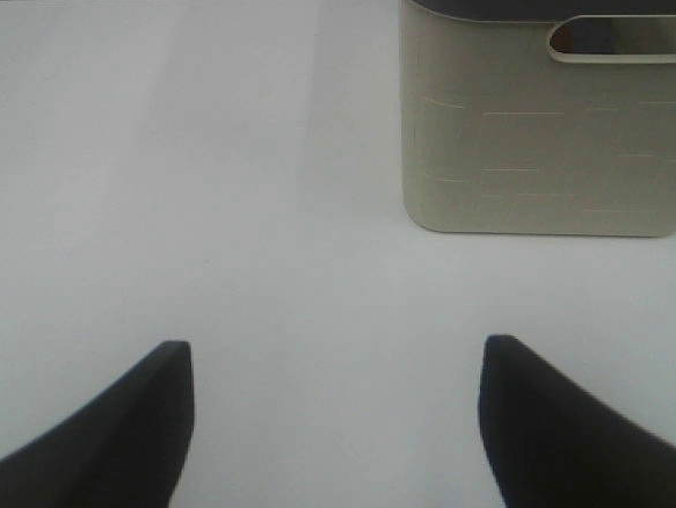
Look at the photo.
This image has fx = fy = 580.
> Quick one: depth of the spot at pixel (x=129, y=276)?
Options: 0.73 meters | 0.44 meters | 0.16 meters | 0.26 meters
0.44 meters
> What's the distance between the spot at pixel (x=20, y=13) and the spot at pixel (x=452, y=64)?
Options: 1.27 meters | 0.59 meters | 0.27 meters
0.59 meters
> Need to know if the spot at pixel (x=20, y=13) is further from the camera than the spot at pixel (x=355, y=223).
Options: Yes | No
Yes
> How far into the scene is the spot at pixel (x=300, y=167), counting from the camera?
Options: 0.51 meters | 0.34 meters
0.51 meters
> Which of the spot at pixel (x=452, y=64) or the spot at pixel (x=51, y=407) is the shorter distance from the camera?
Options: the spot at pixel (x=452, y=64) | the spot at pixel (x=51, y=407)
the spot at pixel (x=452, y=64)
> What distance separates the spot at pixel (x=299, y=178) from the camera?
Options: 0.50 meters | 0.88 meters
0.50 meters
